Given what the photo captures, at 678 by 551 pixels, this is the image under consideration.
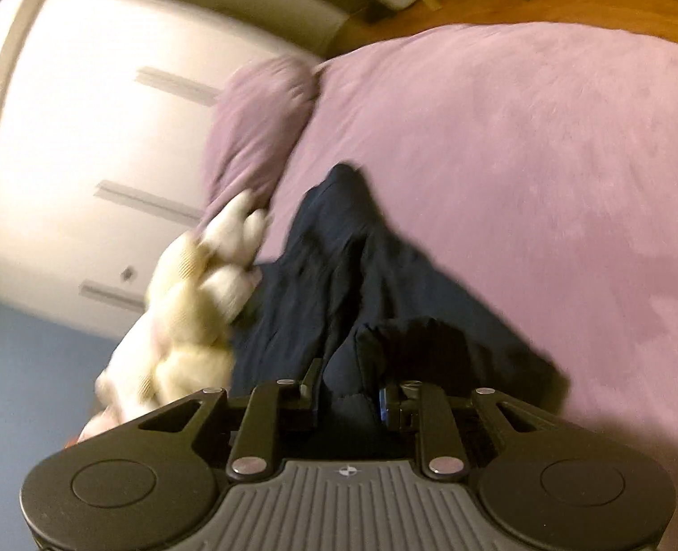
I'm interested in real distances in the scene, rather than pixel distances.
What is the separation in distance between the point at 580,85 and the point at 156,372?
100.8 centimetres

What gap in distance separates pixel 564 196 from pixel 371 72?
486 mm

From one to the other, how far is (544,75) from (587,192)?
12.6cm

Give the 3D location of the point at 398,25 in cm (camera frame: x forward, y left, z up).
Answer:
(184.9, -40.4, 177.5)

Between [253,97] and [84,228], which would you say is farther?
[84,228]

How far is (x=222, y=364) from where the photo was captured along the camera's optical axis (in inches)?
27.70

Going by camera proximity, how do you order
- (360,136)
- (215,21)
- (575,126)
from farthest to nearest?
(215,21) → (360,136) → (575,126)

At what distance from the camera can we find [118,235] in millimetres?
2172

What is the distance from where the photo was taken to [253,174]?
0.811m

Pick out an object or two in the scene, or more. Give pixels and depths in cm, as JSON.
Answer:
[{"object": "pink pillow", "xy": [263, 120], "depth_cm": 76.2}, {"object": "sheet", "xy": [523, 143], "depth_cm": 21.9}]

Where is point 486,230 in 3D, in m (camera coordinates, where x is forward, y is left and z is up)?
(0.236, -0.112, 0.035)

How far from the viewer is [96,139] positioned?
1.827 metres

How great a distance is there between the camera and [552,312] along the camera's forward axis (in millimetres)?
171

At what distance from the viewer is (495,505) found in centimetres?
4.1

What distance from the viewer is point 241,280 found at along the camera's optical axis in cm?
74.2

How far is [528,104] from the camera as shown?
0.219 m

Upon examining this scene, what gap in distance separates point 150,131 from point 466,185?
2.421 m

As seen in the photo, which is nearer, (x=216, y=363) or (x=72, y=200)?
(x=216, y=363)
